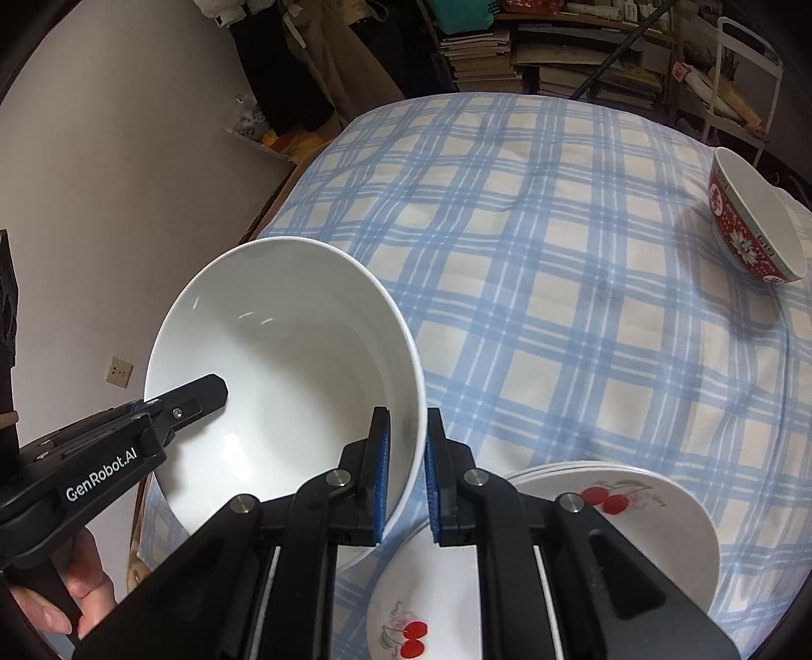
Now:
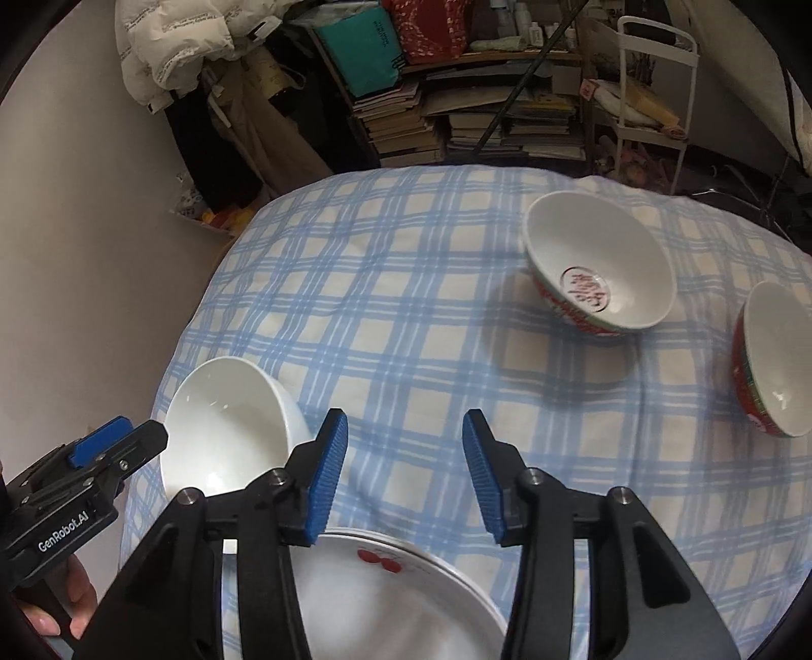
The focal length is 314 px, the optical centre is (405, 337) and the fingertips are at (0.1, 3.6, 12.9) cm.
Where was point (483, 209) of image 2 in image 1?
[645, 147]
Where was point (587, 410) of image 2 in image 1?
[757, 344]
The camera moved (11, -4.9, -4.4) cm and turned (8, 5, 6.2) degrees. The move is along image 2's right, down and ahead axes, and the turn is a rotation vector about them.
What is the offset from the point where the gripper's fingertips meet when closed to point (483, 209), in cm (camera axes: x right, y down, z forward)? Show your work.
Match in image 1: (645, 147)
Lens distortion: too large to triangulate
Estimated depth ≈ 26.6 cm
Right of the camera ≈ 7.2 cm
Down from the camera ≈ -11.7 cm
Offset = (right, down, depth) − fingertips = (7.2, -11.7, 26.6) − (0.1, 3.6, 12.9) = (7.1, -15.3, 13.7) cm
Would the fingertips close on that exact spot? no
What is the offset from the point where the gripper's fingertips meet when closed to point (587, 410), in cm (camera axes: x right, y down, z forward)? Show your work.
Match in image 1: (757, 344)
Lens distortion: too large to triangulate
Estimated depth ≈ 16.6 cm
Right of the camera ≈ 11.2 cm
Down from the camera ≈ 4.5 cm
Offset = (right, down, depth) − fingertips = (11.2, 4.5, 16.6) − (0.1, 3.6, 12.9) = (11.1, 0.9, 3.7) cm
Would the fingertips close on that exact spot? no
